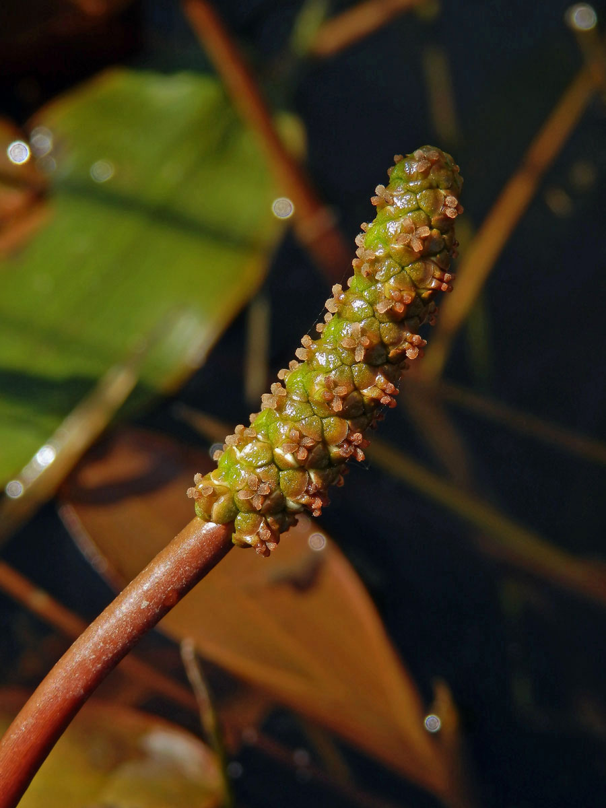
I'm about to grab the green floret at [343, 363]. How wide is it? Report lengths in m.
0.008 meters wide.
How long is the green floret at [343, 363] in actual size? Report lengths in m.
I make the green floret at [343, 363] about 0.033 meters.
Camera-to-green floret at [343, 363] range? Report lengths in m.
0.088 meters, roughly.
